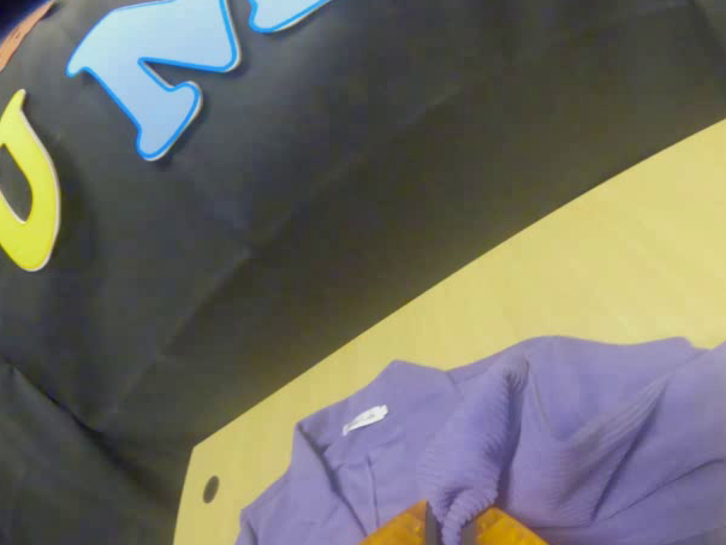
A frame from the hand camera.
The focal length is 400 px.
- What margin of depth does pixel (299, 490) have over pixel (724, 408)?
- approx. 8 in
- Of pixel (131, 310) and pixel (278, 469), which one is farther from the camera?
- pixel (131, 310)
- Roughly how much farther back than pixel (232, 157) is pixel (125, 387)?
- approx. 9 in
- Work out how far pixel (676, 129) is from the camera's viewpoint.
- approx. 13 in
